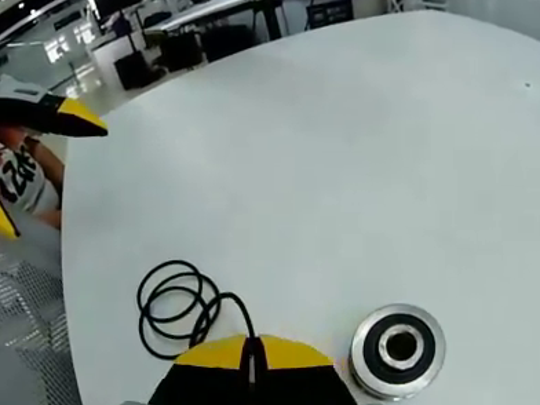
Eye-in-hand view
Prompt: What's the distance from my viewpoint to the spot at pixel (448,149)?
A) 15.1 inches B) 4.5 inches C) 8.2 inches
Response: C) 8.2 inches

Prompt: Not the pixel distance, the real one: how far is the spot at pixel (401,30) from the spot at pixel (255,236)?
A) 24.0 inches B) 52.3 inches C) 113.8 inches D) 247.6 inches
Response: A) 24.0 inches

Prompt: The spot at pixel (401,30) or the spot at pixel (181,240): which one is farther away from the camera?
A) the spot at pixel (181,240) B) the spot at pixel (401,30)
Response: B) the spot at pixel (401,30)

